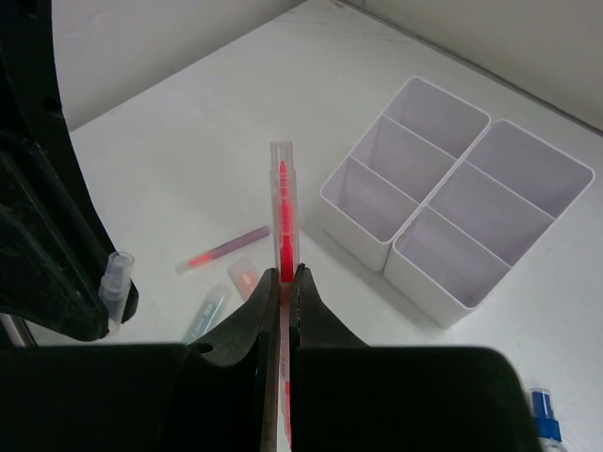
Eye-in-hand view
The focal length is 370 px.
In camera coordinates, point (x=442, y=39) has a depth of 62.5 cm.
Along the camera's viewing axis, point (x=570, y=159) is 31.9 cm out.
Along the camera's viewing axis, point (x=329, y=77) is 59.3 cm out.
The distance from the camera to point (x=288, y=245) comes out to 13.9 cm.
In this image, the depth of point (x=176, y=199) is roughly 48.6 cm.
In this photo, of point (x=238, y=253) and point (x=37, y=156), the one closer to the camera is point (x=37, y=156).
